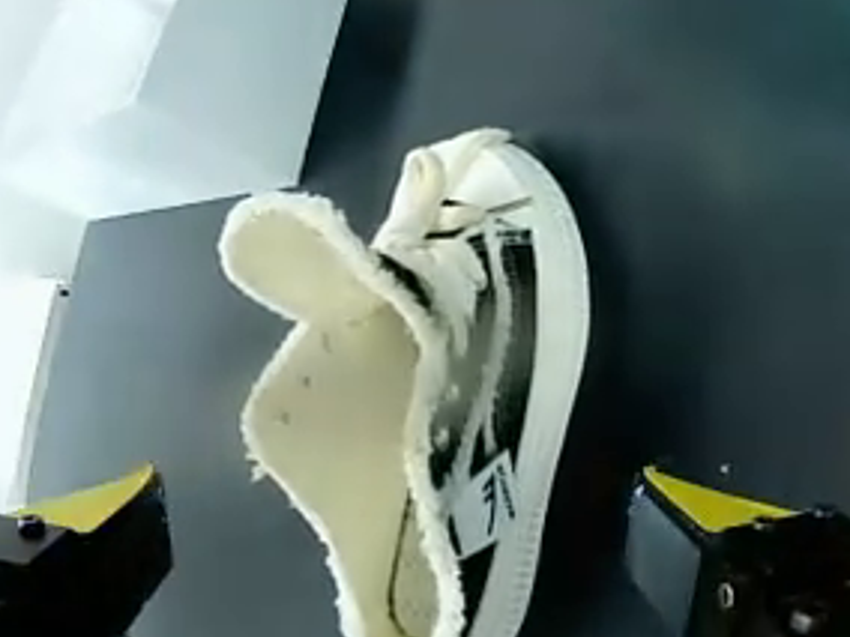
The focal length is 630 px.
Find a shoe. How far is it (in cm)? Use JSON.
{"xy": [465, 405], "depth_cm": 22.6}
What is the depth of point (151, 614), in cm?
41.2
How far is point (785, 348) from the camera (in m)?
0.222
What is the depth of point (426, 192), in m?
0.259
